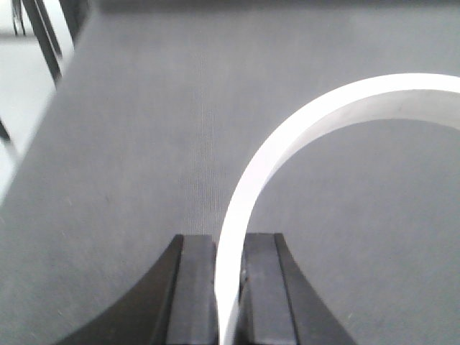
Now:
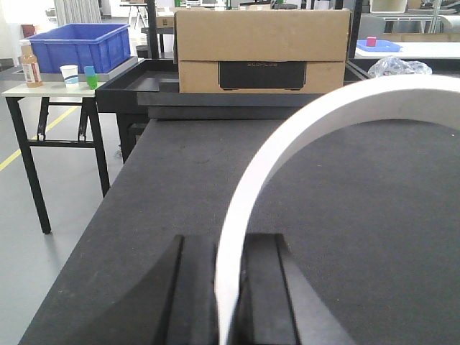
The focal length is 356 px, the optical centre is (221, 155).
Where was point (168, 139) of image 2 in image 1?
[116, 42]
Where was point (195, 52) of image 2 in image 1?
out of view
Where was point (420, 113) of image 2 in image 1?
moved
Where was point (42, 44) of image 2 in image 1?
out of view
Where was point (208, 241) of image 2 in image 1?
on the gripper
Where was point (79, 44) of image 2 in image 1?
out of view
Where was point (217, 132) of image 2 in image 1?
[183, 28]
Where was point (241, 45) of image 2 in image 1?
out of view
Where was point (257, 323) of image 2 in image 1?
on the gripper
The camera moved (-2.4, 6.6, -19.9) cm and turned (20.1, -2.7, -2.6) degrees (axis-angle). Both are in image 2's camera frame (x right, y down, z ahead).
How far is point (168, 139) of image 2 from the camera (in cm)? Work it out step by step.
Same point in image 1: (116, 42)
Lens distortion: small
Without the rotation = (116, 42) rotated by (-20.1, 2.7, 2.6) degrees = (141, 167)
Parallax in y = 167 - 139 = 28 px
Pixels from centre = 167 - 155 = 12 px
Depth = (focal length * move down - pixels from centre * move ahead) / parallax = (356 * 6.6 - 12 * (-19.9)) / 28 = (2349.6 - (-238.8)) / 28 = 2588.4 / 28 = 92.4 cm
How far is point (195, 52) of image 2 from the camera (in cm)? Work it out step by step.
Same point in image 1: out of view, so can't triangulate
Depth by eye: about 97.2 cm
